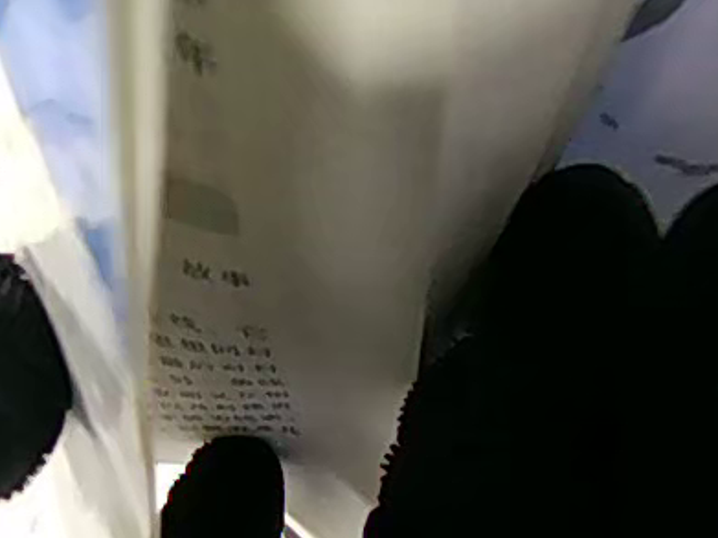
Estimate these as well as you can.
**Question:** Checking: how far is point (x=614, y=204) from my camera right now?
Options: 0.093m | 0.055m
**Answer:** 0.093m

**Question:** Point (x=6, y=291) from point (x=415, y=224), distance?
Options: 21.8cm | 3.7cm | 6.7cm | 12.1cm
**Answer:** 3.7cm

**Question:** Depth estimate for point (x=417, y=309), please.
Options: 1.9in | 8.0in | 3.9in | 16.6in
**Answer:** 3.9in

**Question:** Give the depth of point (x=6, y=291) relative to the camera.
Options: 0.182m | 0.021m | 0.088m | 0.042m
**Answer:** 0.088m

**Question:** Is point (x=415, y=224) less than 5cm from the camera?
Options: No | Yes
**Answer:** No

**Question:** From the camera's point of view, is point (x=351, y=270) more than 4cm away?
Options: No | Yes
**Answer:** Yes

